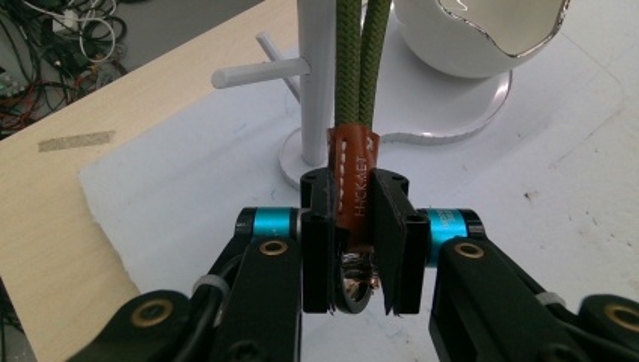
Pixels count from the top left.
1. Need depth of the pole at (315, 83) from the camera. No need to be exact.
approximately 16 centimetres
2. Give me the depth of the surface at (133, 219). No need to be exact.
approximately 27 centimetres
3. quick q: the side peg at (259, 73) under 6.4 centimetres from the cam? (yes/no)
no
4. Along the viewing direction, how far away is the surface at (152, 306)? No need to be exact.
approximately 6 centimetres
